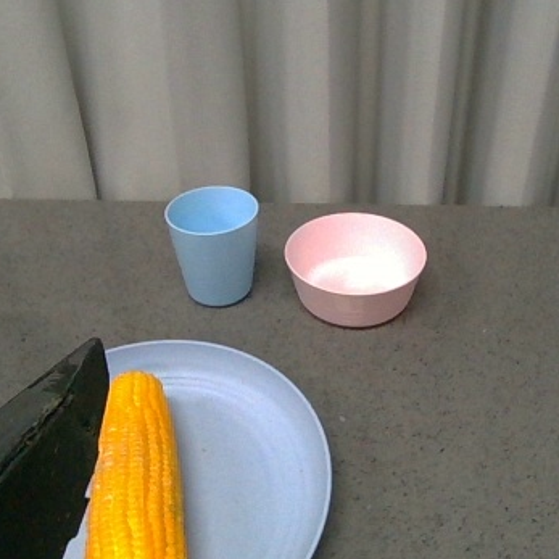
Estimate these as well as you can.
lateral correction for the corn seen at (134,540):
left
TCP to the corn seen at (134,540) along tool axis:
11cm
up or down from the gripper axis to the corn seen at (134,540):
down
